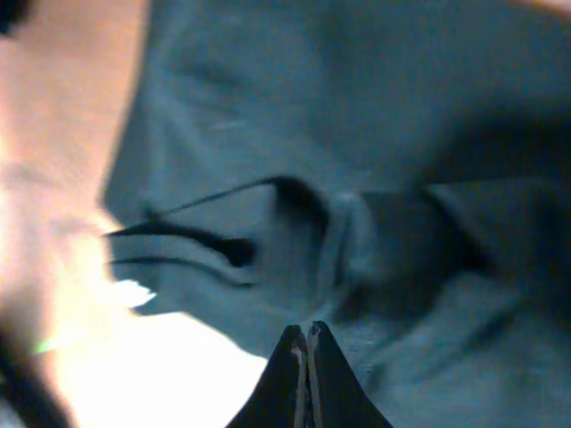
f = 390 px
The z-distance from the camera to the spot at (233, 244) is 17.9 centimeters.
Relative to the camera, the spot at (545, 218) sits at a depth of 11.8 centimeters.
The z-distance from the camera to the spot at (332, 201) is 15.4 centimeters.
From the viewpoint of this photo, the spot at (174, 302) is 19.8 centimeters away.
The scene depth at the spot at (515, 118) is 12.6 centimeters.
The range from the camera to the spot at (256, 48) is 16.6 centimeters.
From where the picture was taken, the spot at (424, 111) is about 14.0 centimeters away.
